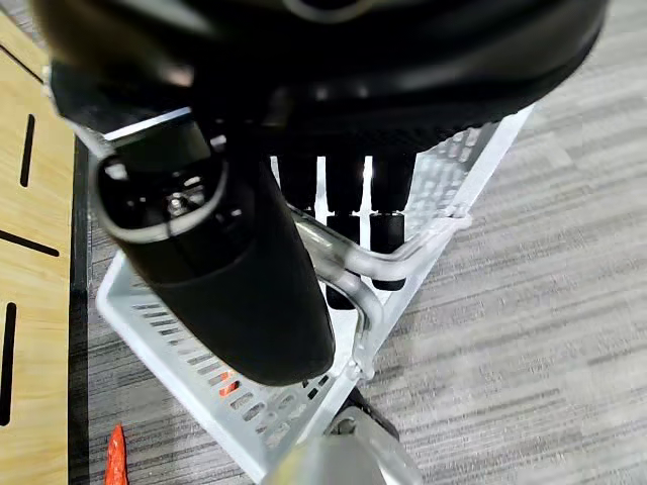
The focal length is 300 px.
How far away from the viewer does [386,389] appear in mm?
553

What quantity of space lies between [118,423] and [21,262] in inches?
14.36

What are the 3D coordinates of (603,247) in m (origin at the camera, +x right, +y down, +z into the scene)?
(0.512, -0.007, 0.554)

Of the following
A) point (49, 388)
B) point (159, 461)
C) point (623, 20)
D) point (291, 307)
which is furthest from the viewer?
point (623, 20)

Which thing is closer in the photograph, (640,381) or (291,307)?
(291,307)

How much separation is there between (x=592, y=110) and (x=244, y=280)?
2.882 feet

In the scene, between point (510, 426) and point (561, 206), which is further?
point (561, 206)

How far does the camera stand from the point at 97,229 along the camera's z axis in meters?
0.762

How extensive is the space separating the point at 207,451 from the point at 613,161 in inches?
38.07

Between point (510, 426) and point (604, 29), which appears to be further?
point (604, 29)

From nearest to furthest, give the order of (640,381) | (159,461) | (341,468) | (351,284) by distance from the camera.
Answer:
(351,284), (341,468), (640,381), (159,461)

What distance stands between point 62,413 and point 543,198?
980 millimetres

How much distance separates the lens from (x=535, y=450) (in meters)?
0.482

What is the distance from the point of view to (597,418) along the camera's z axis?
47.6 cm

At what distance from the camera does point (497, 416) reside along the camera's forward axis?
1.661 ft

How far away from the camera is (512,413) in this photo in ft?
1.653

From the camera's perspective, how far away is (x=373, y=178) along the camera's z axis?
5.21 inches

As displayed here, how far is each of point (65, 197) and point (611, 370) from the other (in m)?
1.123

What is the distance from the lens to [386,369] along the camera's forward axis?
0.564 meters

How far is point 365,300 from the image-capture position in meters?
0.119

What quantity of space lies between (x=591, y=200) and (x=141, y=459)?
100.5cm

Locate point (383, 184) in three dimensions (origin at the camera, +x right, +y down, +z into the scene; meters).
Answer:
(0.026, -0.028, 0.129)

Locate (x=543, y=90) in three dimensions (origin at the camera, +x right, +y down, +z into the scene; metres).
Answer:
(0.044, -0.032, 0.061)
